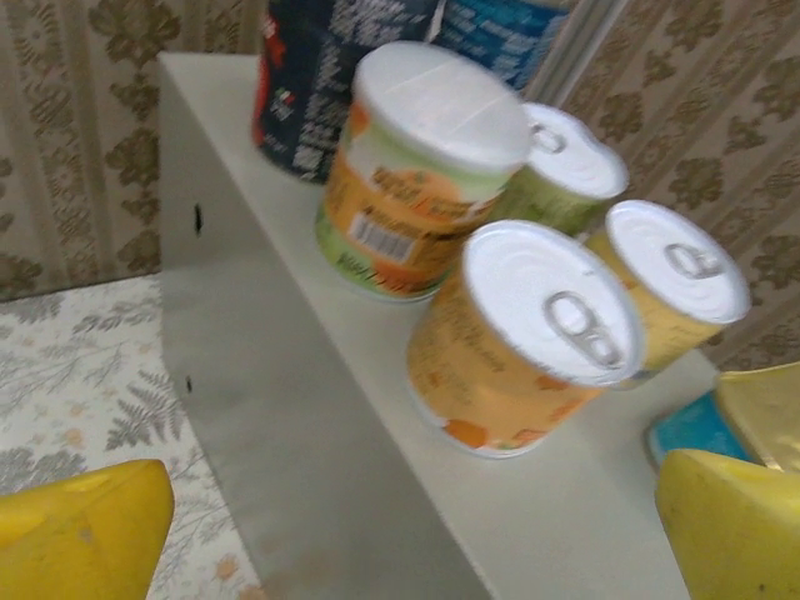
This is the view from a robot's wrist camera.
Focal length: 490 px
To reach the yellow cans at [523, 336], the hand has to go right.
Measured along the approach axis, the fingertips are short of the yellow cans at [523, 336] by 68 millimetres.
